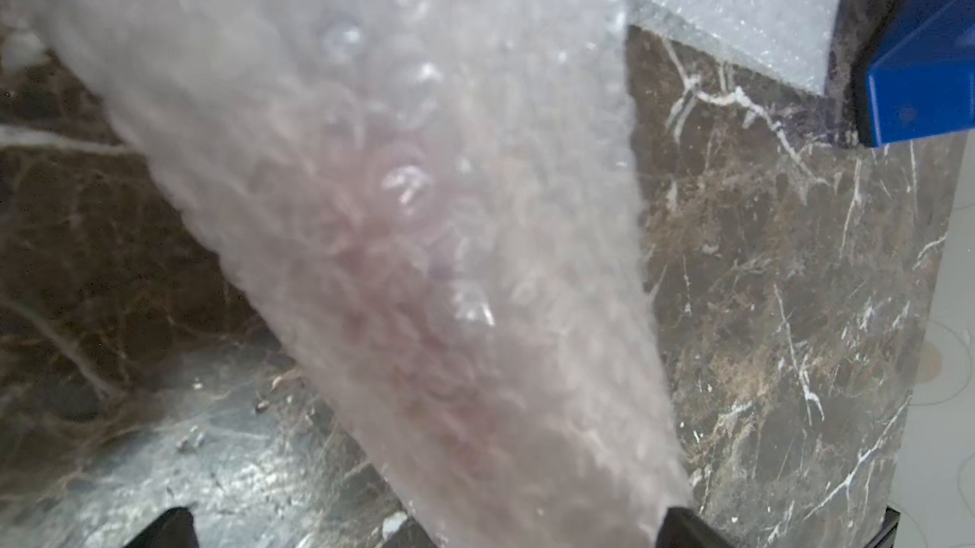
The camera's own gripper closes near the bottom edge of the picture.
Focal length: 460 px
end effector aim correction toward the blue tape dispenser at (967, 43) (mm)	325 to the right and 80 up
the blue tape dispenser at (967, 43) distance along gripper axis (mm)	240
